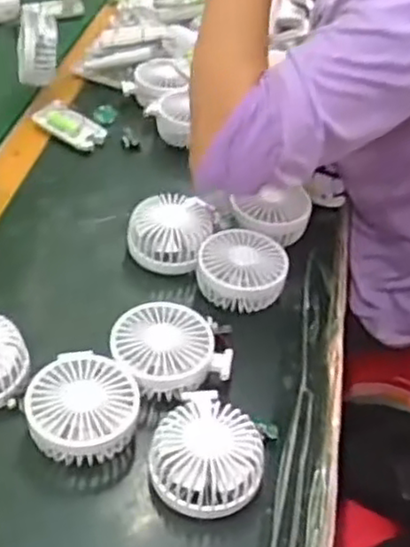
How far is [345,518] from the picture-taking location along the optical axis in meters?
0.812

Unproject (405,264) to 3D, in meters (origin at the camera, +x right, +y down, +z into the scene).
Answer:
(0.250, -0.010, 0.870)

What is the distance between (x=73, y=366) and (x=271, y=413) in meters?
0.176

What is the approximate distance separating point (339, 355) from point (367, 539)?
0.872 feet

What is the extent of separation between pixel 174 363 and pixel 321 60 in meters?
0.286

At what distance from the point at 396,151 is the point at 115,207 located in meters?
0.313

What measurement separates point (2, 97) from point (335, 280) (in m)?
0.594

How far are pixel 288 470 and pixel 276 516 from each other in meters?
0.043

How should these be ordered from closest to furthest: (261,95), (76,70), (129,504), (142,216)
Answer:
(129,504)
(261,95)
(142,216)
(76,70)

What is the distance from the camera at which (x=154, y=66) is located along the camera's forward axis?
3.118ft

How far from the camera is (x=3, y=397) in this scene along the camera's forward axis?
566 millimetres

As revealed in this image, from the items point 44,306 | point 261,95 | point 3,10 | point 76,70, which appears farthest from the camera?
point 3,10

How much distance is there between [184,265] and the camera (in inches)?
27.82

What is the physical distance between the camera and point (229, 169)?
62.4 cm

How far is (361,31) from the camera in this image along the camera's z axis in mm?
578

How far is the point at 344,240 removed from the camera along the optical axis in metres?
0.798

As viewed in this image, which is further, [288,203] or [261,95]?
[288,203]

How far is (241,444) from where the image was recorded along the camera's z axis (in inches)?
20.91

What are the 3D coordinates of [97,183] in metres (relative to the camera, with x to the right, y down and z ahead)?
(-0.125, -0.104, 0.818)

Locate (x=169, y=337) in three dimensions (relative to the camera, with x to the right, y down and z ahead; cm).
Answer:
(-3.1, 5.6, 60.0)

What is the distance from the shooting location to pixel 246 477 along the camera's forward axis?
20.09 inches

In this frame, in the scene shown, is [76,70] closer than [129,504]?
No

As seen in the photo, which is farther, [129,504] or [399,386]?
[399,386]
